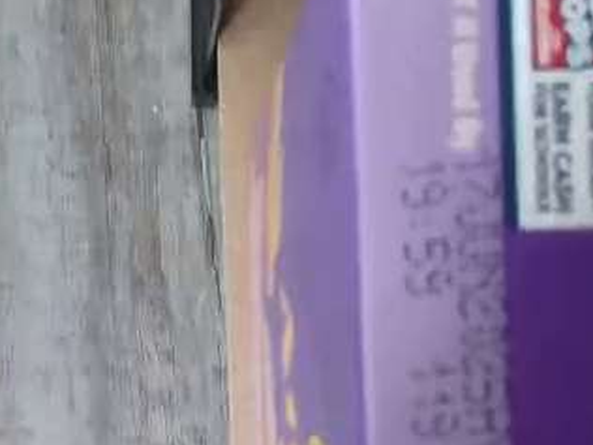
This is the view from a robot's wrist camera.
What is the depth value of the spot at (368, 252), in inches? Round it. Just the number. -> 4
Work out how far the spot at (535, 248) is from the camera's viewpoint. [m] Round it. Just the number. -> 0.10
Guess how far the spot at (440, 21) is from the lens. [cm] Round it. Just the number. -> 10
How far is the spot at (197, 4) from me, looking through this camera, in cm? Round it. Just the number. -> 37
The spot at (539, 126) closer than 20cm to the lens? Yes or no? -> Yes.
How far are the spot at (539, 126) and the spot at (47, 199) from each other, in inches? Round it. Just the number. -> 11
